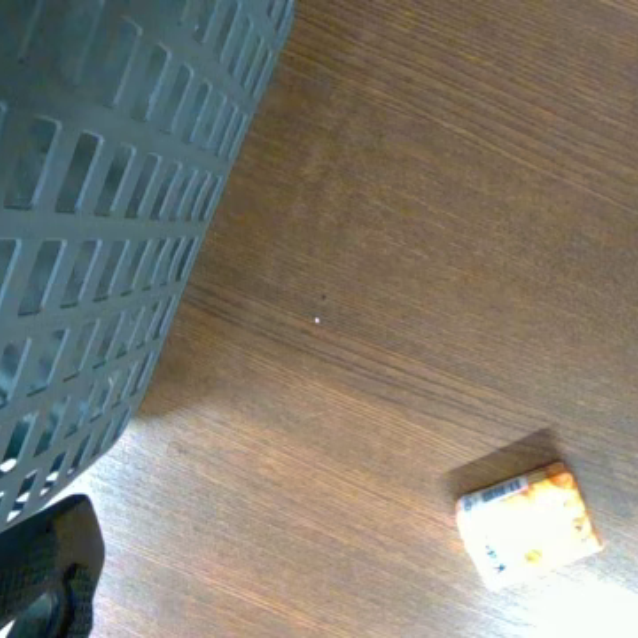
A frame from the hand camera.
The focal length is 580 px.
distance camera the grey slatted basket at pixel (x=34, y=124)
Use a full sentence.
Along the camera's viewing axis, the grey slatted basket is 154 mm out.
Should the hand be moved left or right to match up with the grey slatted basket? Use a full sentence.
Measured against the claw, the grey slatted basket lies left.
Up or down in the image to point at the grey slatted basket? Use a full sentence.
To line up on the grey slatted basket, the camera view shows the gripper should go up.
